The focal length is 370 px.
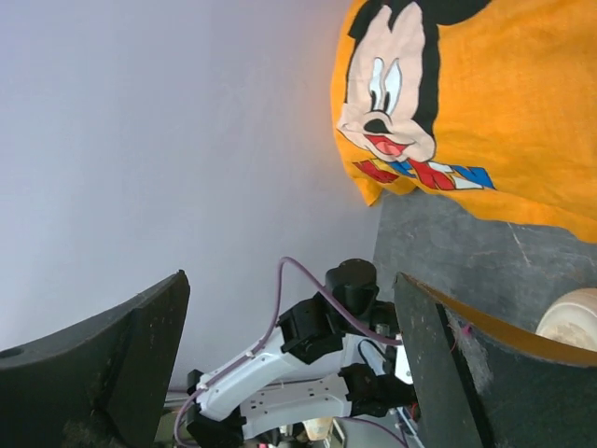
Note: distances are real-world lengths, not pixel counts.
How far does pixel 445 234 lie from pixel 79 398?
2.083 ft

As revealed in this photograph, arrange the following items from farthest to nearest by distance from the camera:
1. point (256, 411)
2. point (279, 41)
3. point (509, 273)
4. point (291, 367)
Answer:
point (279, 41)
point (256, 411)
point (291, 367)
point (509, 273)

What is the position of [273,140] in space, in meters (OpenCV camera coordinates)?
(-0.051, -0.183, 0.795)

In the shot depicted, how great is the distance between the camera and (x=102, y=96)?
2.200ft

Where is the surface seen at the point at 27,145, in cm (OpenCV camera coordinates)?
(-49.0, -14.5, 65.6)

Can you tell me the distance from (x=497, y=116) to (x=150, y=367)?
1.196 feet

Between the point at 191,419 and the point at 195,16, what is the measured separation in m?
0.700

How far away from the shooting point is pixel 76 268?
29.41 inches

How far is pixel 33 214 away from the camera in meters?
0.693

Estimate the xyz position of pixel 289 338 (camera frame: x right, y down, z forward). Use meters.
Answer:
(-0.011, 0.167, 0.538)

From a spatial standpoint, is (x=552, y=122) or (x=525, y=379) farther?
(x=552, y=122)

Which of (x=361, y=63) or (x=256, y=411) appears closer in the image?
(x=361, y=63)

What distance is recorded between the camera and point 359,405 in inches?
25.79

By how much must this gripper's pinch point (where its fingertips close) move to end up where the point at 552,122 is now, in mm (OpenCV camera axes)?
(219, -107, 158)

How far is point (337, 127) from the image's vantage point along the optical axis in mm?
649

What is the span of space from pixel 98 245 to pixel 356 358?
0.685 m

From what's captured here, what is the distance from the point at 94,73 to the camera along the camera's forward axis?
655mm

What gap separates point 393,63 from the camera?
18.78 inches

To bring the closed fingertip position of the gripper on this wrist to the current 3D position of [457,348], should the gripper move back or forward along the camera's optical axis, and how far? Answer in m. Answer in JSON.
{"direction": "back", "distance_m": 0.060}

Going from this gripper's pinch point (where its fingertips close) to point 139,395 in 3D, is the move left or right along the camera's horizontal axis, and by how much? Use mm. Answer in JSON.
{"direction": "left", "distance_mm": 40}

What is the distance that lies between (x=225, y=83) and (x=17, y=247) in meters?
0.518

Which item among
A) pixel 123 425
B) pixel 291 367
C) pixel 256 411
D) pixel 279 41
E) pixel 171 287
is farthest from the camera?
pixel 279 41

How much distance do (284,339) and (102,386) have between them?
48.5cm

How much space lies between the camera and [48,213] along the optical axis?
69.9 centimetres

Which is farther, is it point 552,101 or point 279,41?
point 279,41

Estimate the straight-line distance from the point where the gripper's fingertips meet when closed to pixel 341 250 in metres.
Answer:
0.804

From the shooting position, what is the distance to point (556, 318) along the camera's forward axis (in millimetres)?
382
